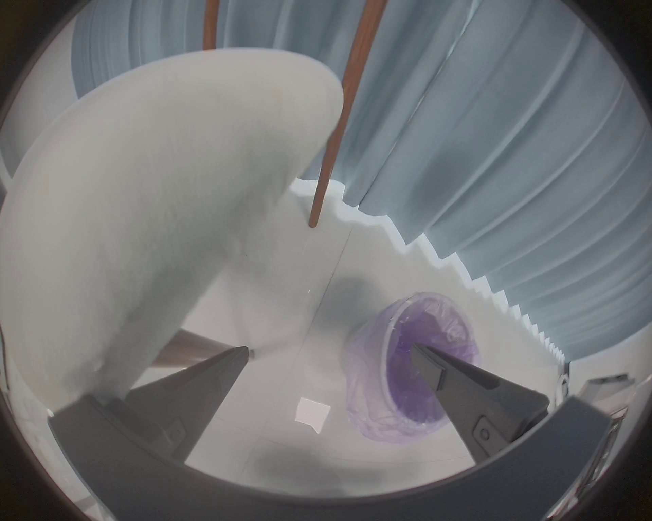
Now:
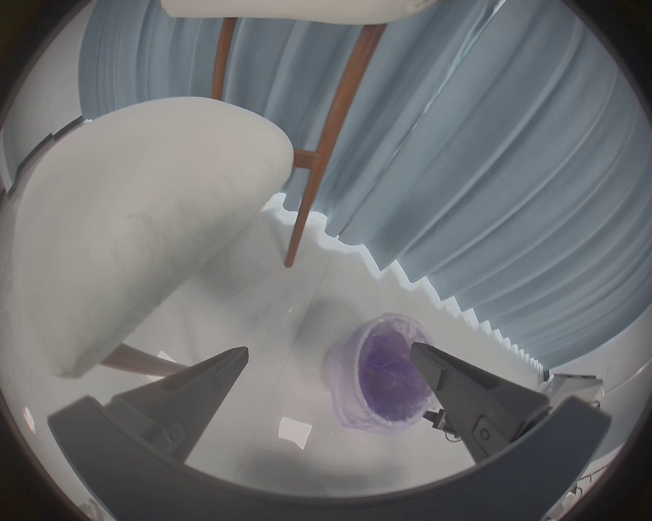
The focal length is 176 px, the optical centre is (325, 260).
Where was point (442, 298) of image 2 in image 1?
[473, 278]
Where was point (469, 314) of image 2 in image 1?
[499, 296]
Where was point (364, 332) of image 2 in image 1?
[390, 314]
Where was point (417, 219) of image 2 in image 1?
[448, 184]
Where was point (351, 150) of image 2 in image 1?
[368, 108]
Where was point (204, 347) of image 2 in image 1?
[214, 330]
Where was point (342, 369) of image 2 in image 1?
[364, 358]
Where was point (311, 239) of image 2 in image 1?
[328, 210]
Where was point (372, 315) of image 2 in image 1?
[398, 294]
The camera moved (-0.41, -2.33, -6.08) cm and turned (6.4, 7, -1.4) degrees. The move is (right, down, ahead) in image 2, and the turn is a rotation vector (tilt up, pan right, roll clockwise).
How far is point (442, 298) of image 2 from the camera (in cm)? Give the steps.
Match in image 1: (473, 278)
Lens distortion: too large to triangulate
Estimated depth ≈ 75.8 cm
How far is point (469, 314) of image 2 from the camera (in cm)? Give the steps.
Match in image 1: (499, 296)
Lens distortion: too large to triangulate
Estimated depth ≈ 84.7 cm
